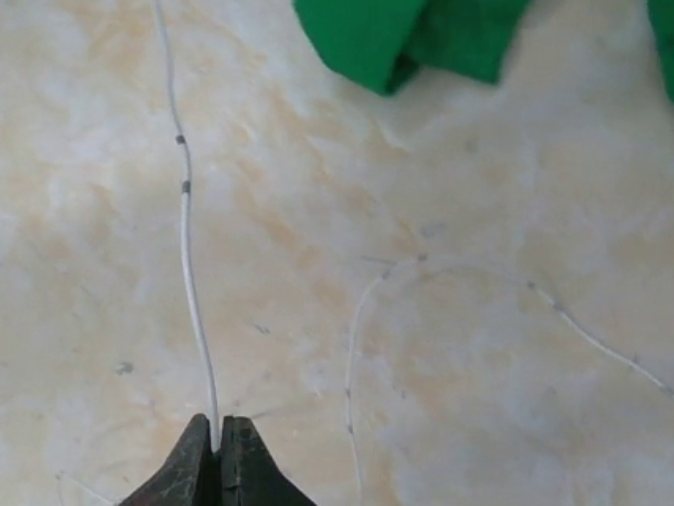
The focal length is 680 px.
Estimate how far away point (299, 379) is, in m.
0.287
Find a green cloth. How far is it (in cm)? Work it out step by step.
Location: (402, 11)
Opposite edges: (301, 23), (517, 23)
Span in the image = 517 - 301 = 216 px
Actual span ≈ 8.6 cm
Distance from the camera = focal length · actual span / span in the image = 680 · 8.6 / 216 = 27.1 cm
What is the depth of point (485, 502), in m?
0.264
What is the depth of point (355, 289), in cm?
28.4
